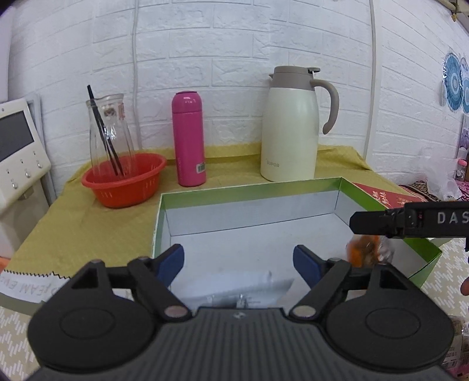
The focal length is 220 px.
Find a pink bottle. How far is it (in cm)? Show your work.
Pixel: (188, 124)
Edges: (173, 139), (203, 137)
Size in the image = √((203 - 173)² + (139 - 137)²) = 30 px
True size ≈ 6.0 cm
Depth = focal length × true size / size in the image = 220 × 6.0 / 30 = 44.0 cm
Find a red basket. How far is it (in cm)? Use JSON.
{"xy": [127, 192], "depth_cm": 34.4}
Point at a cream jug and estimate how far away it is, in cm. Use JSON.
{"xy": [290, 119], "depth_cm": 41.4}
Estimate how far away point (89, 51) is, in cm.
33.5
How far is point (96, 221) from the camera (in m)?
0.317
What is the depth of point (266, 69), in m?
0.458
